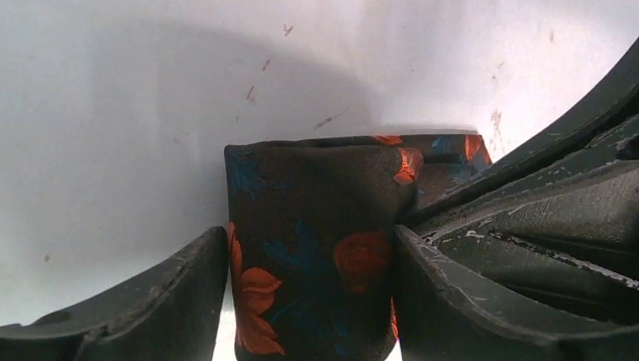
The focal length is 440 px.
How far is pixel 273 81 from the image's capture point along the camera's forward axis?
15.4cm

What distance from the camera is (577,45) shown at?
0.955ft

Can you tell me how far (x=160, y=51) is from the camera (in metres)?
0.129

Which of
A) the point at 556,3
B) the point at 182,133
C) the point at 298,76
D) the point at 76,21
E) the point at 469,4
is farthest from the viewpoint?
the point at 556,3

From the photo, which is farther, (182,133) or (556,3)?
(556,3)

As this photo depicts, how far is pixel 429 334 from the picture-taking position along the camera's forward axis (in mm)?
91

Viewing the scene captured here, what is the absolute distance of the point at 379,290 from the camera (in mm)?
129

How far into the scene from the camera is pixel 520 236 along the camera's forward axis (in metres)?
0.136

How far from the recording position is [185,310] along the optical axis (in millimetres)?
97

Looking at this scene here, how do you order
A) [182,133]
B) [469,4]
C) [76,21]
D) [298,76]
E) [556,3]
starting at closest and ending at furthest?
[76,21] < [182,133] < [298,76] < [469,4] < [556,3]

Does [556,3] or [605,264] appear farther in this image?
[556,3]

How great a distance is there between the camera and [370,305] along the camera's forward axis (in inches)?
5.01

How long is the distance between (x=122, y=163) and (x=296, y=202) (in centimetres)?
5.4

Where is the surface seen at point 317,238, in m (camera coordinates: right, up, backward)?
(-0.001, -0.016, -0.123)

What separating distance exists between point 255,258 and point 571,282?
3.85 inches

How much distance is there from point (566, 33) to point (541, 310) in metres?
0.261

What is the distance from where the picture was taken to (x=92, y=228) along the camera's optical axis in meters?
0.126

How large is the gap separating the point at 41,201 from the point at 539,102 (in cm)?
27.1

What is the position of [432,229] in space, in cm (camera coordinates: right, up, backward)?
(3.8, -1.6, -14.6)

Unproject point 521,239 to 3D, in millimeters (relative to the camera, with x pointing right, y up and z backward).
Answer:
(63, -18, -136)

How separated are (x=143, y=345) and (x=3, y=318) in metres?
0.072

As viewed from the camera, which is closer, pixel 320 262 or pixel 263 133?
pixel 320 262

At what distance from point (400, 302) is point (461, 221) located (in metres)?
0.036
